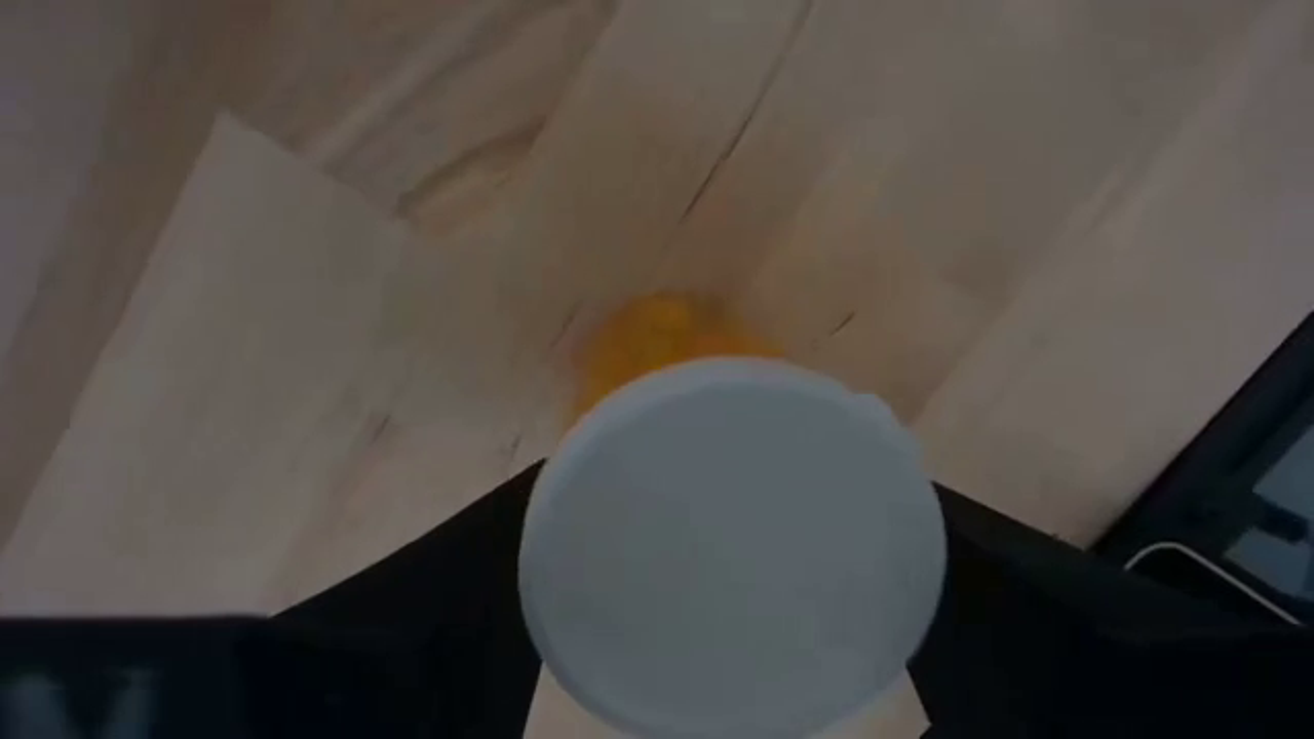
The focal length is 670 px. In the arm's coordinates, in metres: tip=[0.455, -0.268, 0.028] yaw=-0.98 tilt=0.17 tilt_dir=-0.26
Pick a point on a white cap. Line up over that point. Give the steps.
White cap: pixel (729, 545)
Spot straight below the gripper: (723, 491)
Gap right in the picture ≈ -0.007 m
Gap up in the picture ≈ 0.011 m, after correcting for the viewing angle (in raw pixels, the point is below the landing spot)
Picture right, in the arm's axes = (cos(yaw), sin(yaw)) = (cos(-0.98), sin(-0.98)) = (0.557, -0.830)
Picture up, in the arm's axes = (-sin(yaw), cos(yaw)) = (0.830, 0.557)
Move = gap right × picture right + gap up × picture up = -0.007 × (0.557, -0.830) + 0.011 × (0.830, 0.557) = (0.005, 0.012) m
Target = tip + move = (0.455, -0.268) + (0.005, 0.012) = (0.460, -0.256) m
Distance to move = √(0.005² + 0.012²) = 0.013 m
Lined up already (within 0.02 m)? 0.013 < 0.02, so yes
